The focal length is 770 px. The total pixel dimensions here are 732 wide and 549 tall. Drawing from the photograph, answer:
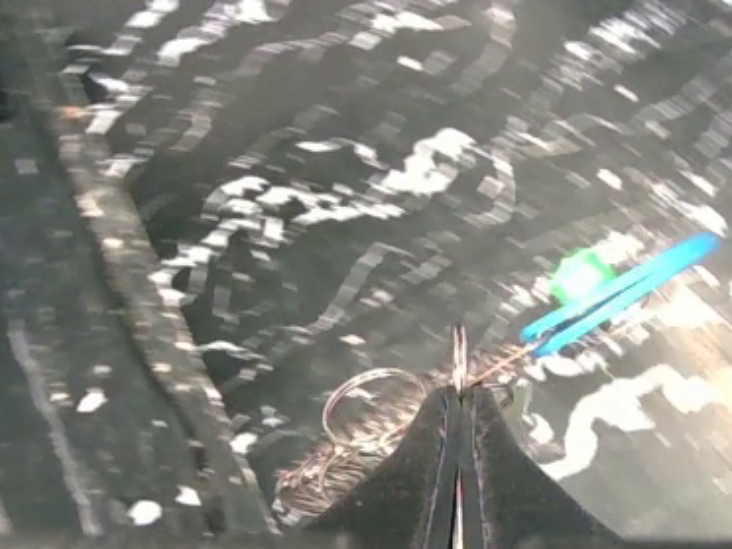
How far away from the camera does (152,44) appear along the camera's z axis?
1.704 ft

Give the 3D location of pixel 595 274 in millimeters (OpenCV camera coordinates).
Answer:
(121, 0, 397)

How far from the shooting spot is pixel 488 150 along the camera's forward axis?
429mm

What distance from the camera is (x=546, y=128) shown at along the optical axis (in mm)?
420

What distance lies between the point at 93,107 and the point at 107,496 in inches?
9.68

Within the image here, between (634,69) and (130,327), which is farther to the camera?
(130,327)

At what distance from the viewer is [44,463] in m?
0.49

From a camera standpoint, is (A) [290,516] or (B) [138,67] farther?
(B) [138,67]

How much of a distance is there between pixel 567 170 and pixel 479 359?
0.371ft

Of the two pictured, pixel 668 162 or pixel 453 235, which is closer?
pixel 668 162

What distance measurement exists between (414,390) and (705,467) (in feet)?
0.51

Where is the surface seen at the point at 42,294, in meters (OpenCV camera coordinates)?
(-0.203, 0.013, 0.517)

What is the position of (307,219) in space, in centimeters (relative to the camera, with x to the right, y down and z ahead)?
(-3.2, -3.2, 46.0)

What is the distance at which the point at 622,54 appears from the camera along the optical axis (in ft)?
1.35

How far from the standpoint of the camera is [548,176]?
1.362ft

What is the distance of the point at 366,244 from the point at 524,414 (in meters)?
0.13

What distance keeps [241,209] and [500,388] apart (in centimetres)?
19.0

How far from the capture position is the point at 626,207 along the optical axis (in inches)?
15.64

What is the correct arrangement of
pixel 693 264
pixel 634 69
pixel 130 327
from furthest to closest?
pixel 130 327
pixel 634 69
pixel 693 264

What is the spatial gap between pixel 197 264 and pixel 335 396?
12.0cm

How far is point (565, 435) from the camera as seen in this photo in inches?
15.26

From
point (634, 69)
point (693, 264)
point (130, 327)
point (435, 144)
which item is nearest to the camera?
point (693, 264)

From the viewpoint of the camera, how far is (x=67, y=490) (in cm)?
48.2
